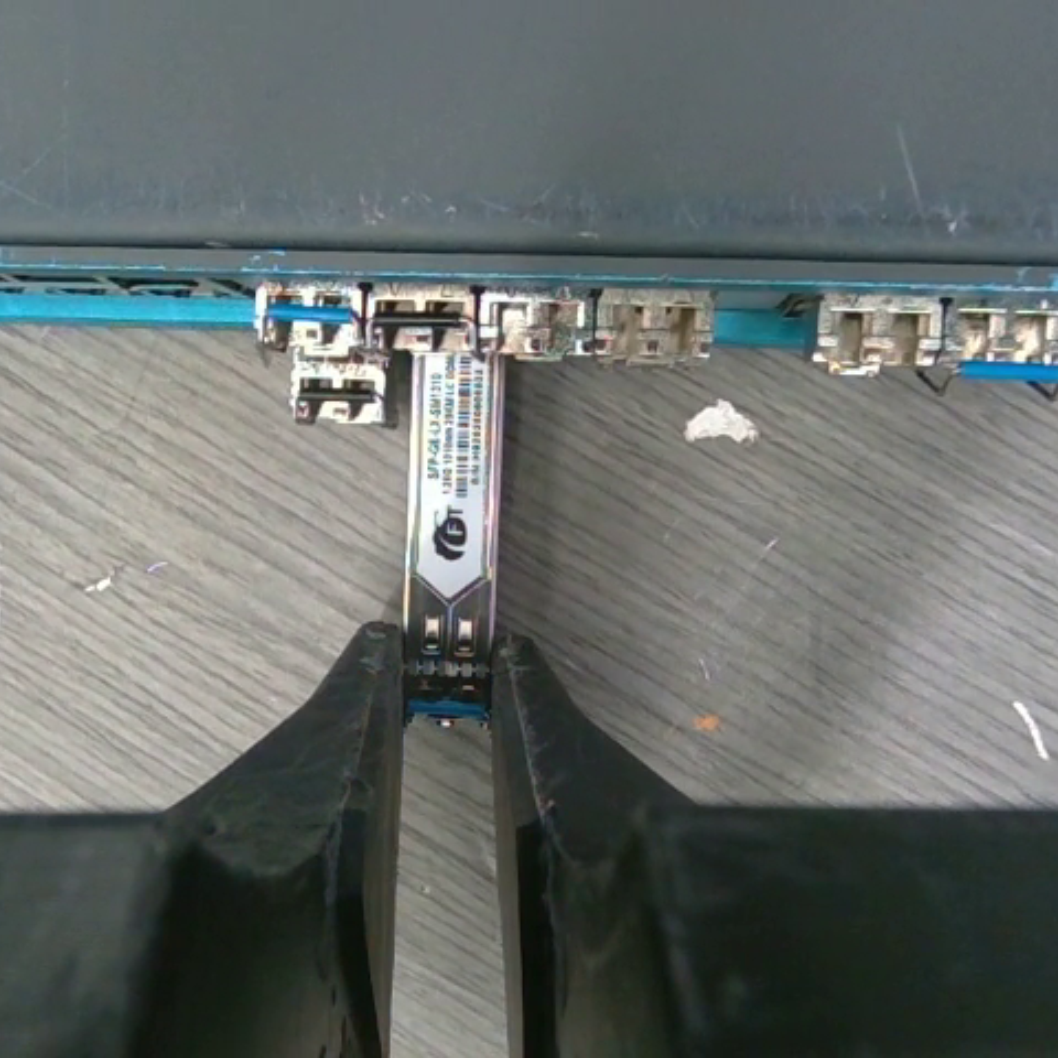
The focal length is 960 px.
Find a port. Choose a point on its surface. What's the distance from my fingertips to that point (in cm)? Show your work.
Where the fingertips would meet: at (449, 657), depth ≈ 14.9 cm
Port: at (653, 320), depth ≈ 11.6 cm
Forward = object depth − fingertip depth = 11.6 − 14.9 = -3.3 cm
Right of the fingertips ≈ 2.5 cm
Down from the fingertips ≈ -4.5 cm
Total distance = √(forward² + right² + down²) = √((-3.3)² + 2.5² + (-4.5)²) = 6.1 cm
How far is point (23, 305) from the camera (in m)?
0.15
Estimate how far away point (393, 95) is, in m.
0.11
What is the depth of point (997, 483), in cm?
14.0
